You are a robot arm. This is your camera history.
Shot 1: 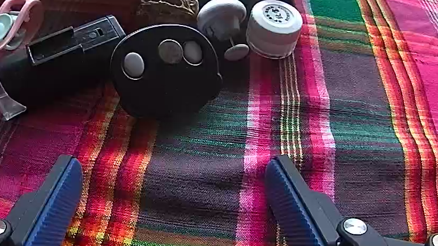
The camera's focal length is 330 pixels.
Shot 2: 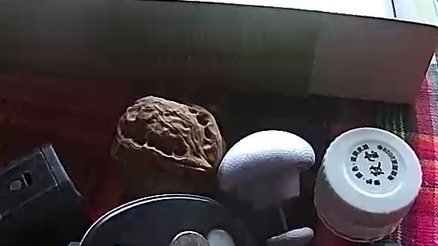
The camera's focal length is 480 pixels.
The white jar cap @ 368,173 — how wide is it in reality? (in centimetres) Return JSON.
{"result_cm": 2.6}

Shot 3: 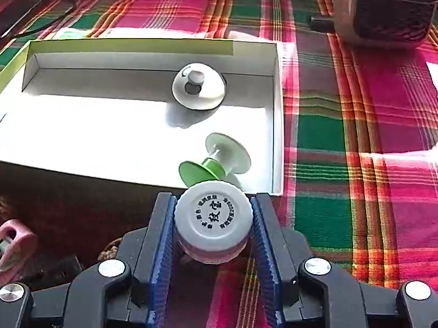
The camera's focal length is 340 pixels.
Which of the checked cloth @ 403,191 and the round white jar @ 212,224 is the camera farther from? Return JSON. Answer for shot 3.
{"result": "checked cloth"}

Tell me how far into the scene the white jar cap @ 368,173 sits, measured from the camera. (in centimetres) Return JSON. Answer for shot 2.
{"result_cm": 12.0}

